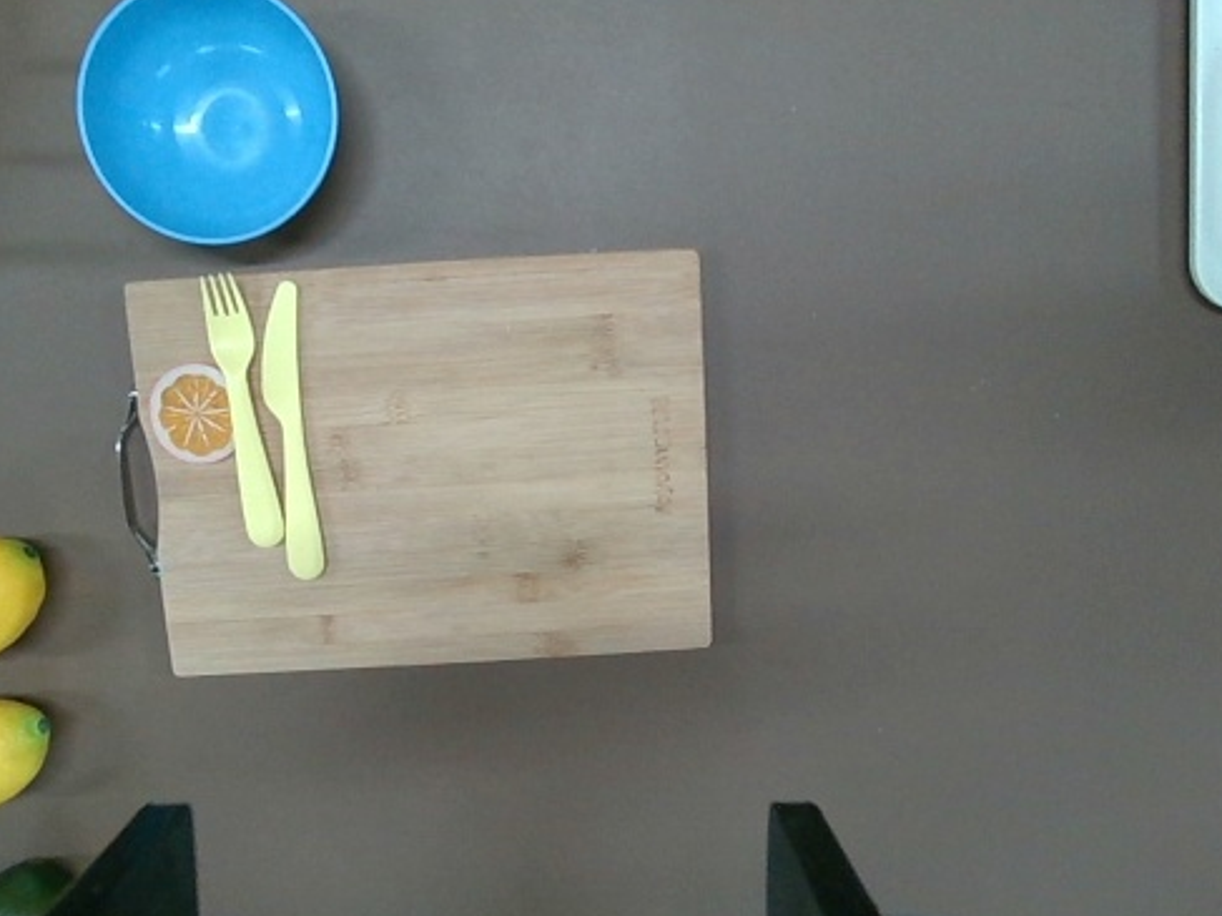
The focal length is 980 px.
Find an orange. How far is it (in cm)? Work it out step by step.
Pixel: (189, 407)
Edge pixels: (182, 365), (196, 459)
Size in the image = √((196 − 182)² + (459 − 365)²) = 95 px
True size ≈ 5.5 cm
Distance from the camera = focal length × true size / size in the image = 980 × 5.5 / 95 = 56.7 cm
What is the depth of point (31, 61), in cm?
54.4
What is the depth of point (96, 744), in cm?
60.6
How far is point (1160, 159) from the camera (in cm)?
56.2
